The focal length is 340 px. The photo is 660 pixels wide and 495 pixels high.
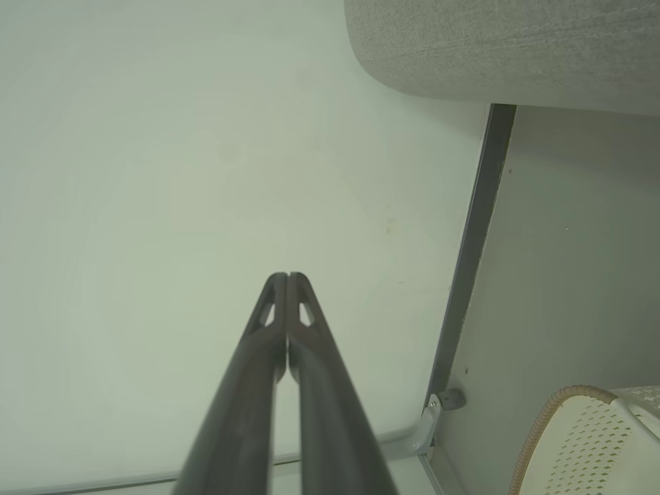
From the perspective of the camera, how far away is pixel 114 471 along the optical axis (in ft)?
2.47

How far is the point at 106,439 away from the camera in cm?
70.0

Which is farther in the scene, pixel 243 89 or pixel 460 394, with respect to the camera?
pixel 460 394

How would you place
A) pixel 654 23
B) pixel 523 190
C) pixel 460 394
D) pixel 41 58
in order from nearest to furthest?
1. pixel 654 23
2. pixel 41 58
3. pixel 523 190
4. pixel 460 394

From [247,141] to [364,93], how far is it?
0.647 feet

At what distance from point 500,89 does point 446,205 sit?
0.42 m

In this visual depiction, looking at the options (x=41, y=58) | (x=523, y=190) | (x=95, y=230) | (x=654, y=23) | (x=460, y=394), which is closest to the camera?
(x=654, y=23)

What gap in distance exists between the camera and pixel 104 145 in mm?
473

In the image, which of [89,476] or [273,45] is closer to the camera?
[273,45]

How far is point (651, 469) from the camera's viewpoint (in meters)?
0.39

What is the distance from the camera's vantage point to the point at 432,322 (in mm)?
799

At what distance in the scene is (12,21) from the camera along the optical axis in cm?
38.3

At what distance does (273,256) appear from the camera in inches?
24.46

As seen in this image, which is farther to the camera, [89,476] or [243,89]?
[89,476]

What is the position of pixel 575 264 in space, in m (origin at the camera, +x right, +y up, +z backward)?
(0.377, -0.026, -0.534)

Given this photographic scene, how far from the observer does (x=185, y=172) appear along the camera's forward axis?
1.707ft

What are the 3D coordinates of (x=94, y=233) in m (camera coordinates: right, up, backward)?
(-0.389, 0.025, -0.518)

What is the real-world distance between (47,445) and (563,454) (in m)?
1.00

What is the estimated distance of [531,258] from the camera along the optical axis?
618 millimetres

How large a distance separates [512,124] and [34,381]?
1041 mm

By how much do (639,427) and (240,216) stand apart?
558mm

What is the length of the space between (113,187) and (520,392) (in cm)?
81.8

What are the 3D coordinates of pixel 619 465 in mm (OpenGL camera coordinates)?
(374, -279, -416)
